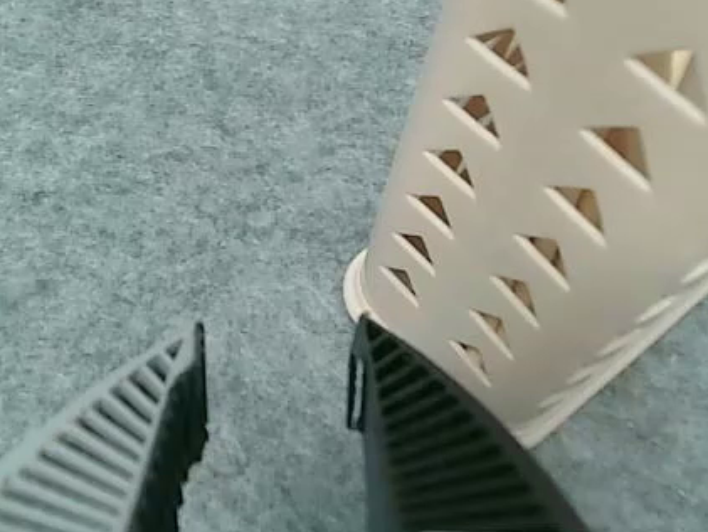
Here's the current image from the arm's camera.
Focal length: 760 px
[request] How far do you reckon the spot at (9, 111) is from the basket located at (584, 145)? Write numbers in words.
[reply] Sixteen centimetres.
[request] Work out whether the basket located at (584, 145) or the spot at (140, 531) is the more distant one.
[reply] The basket located at (584, 145).
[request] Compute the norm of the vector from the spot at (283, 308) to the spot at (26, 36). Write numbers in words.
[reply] Twelve centimetres.
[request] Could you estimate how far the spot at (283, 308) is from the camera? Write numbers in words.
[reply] Twenty centimetres.
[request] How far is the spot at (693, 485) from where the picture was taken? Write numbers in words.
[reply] Twenty-one centimetres.
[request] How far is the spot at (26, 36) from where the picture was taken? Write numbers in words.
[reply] Twenty-two centimetres.
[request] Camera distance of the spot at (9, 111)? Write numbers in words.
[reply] Twenty-one centimetres.
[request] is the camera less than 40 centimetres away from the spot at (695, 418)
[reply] Yes.
